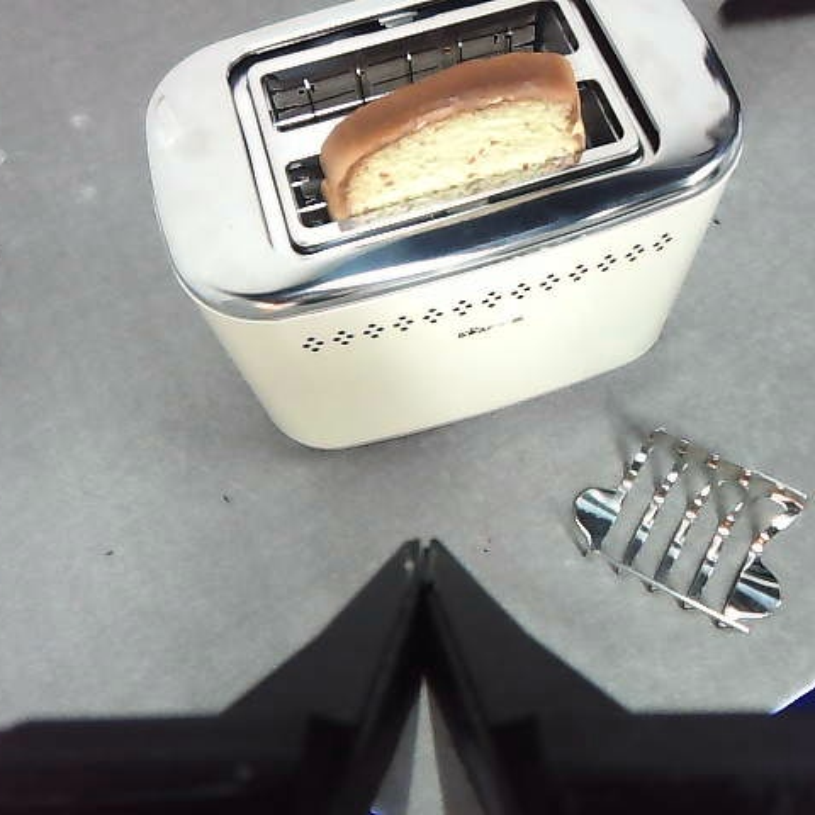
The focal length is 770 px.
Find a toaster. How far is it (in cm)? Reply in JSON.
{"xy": [369, 330], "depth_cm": 32.8}
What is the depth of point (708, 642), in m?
0.412
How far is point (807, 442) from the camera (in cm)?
45.2
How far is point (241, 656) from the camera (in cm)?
42.7
